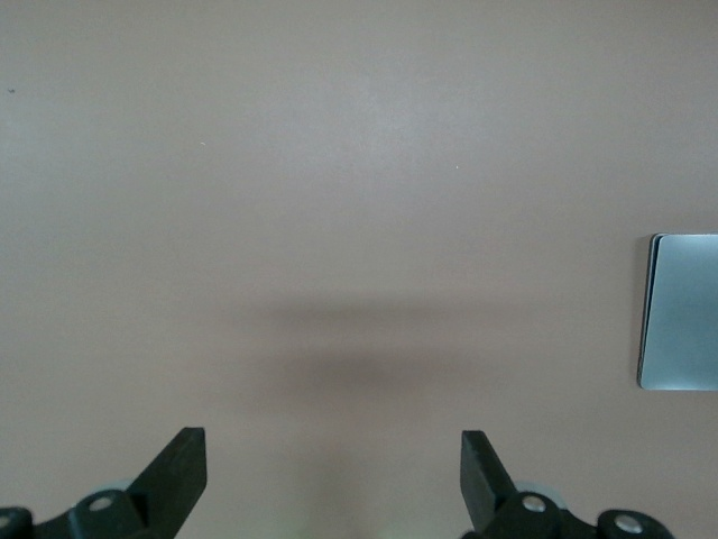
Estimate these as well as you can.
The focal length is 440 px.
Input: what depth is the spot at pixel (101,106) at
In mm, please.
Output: 561mm
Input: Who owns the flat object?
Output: Can't tell from the photo.
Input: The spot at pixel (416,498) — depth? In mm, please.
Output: 629mm
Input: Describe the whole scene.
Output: Most of the view is a bare, light greyish-beige surface with soft shadows and a few tiny specks. Two black gripper fingers with round metal fasteners reach in from the bottom corners. A flat, silvery-blue object with rounded corners is cut off by the right edge.
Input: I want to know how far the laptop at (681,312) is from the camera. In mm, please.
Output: 563mm
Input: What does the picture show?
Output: It shows a plain pale surface with two dark gripper fingers at the bottom and part of a flat, silvery-blue object at the right edge.
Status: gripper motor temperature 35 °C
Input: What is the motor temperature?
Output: The gripper motor temperature is 35 °C.
